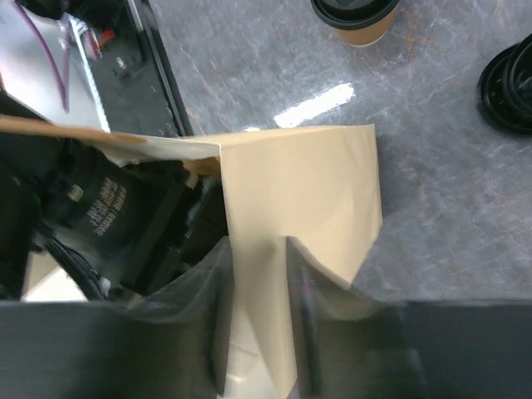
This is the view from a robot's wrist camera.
To line up with the black lid @ [342, 14], the gripper must shift right.
The forward distance from the fingertips along the approach axis to the black lid @ [342, 14] is 24 centimeters.
The takeout coffee @ [361, 21] lies to the gripper's right.
Along the gripper's pointing direction, the takeout coffee @ [361, 21] lies ahead of the fingertips by 23 centimeters.
